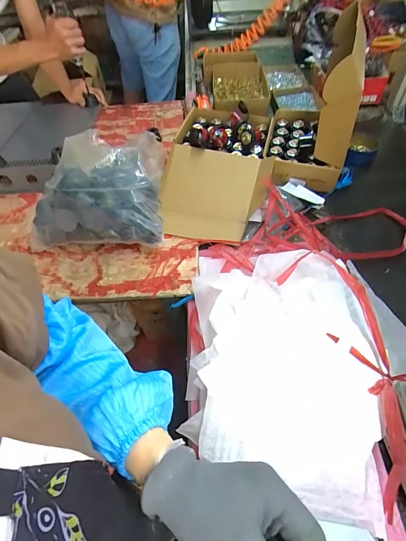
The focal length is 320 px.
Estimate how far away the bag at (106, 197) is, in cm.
71.8
